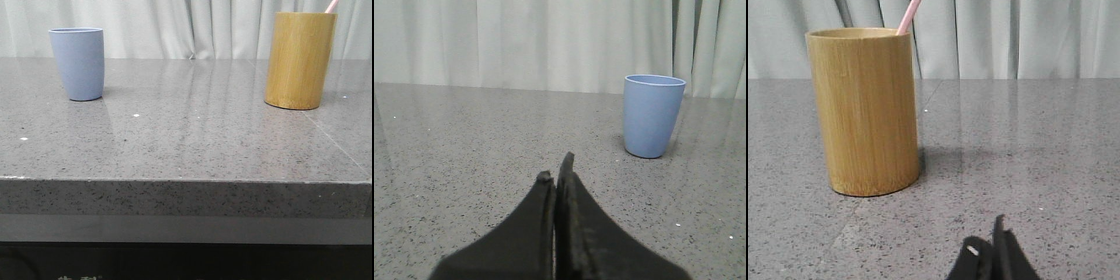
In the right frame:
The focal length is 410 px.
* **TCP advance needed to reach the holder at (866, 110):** 0.21 meters
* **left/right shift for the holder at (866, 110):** 0.09 meters left
